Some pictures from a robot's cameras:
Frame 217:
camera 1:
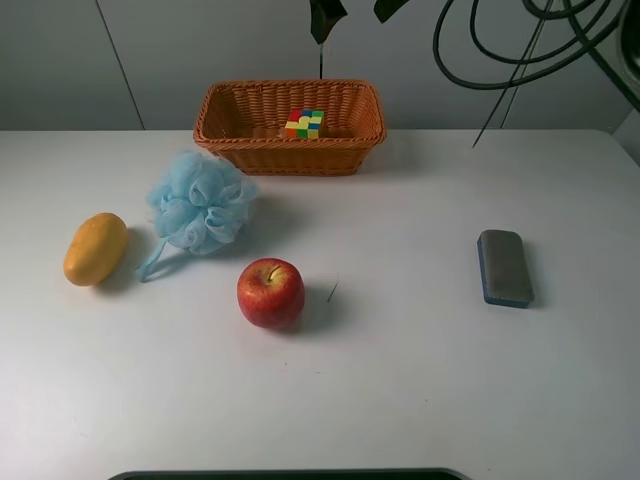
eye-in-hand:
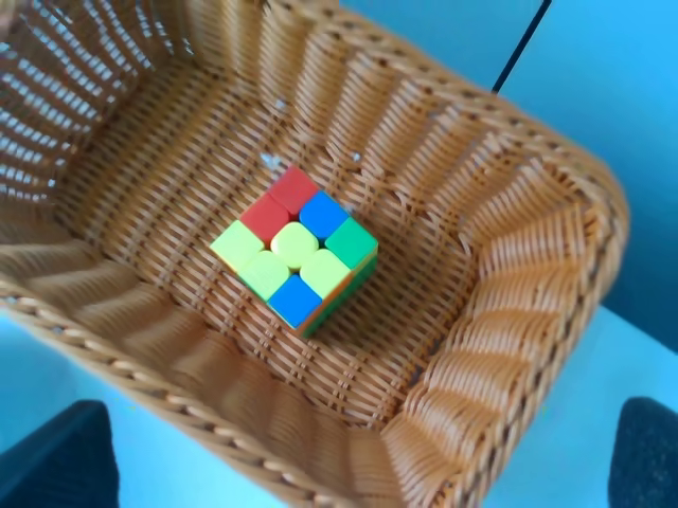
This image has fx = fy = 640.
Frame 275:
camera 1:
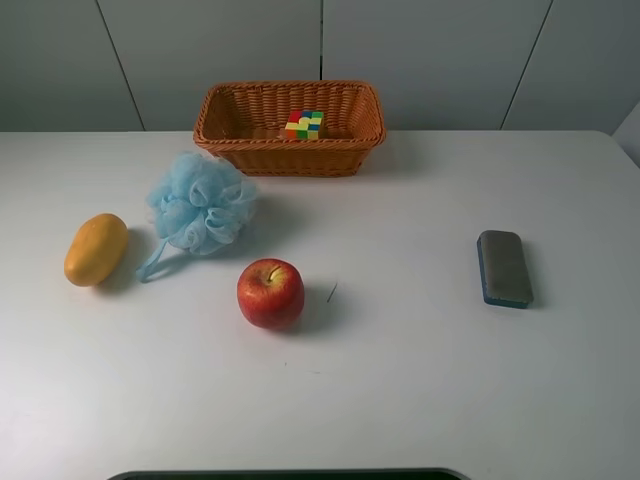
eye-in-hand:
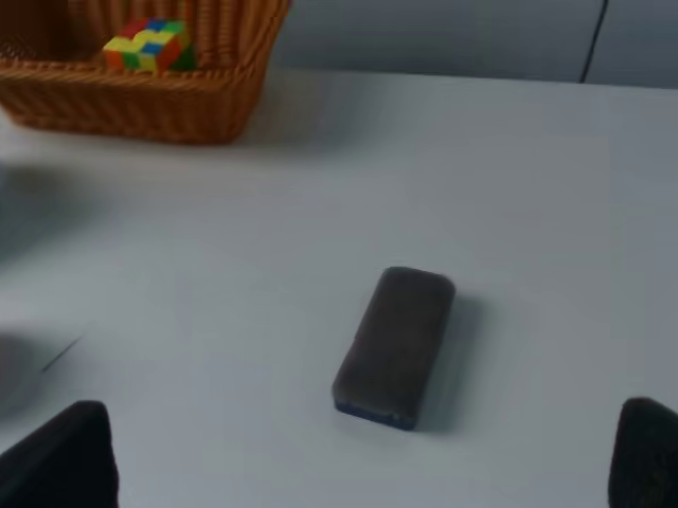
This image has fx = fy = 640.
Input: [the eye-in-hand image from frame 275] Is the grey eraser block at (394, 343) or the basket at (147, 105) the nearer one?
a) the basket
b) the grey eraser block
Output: b
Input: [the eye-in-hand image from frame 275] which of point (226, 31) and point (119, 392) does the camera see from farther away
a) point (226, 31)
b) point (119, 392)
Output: a
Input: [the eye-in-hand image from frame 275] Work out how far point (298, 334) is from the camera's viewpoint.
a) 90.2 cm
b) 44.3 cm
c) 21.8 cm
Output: b
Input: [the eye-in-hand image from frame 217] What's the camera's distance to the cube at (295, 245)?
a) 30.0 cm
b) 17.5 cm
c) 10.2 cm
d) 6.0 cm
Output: a
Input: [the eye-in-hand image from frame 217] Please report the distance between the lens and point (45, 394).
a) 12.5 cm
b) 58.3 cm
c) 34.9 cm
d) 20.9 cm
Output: c
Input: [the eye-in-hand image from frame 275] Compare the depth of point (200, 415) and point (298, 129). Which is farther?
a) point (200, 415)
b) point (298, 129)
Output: b
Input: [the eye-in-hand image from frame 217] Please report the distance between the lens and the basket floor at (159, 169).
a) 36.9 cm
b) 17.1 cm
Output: a
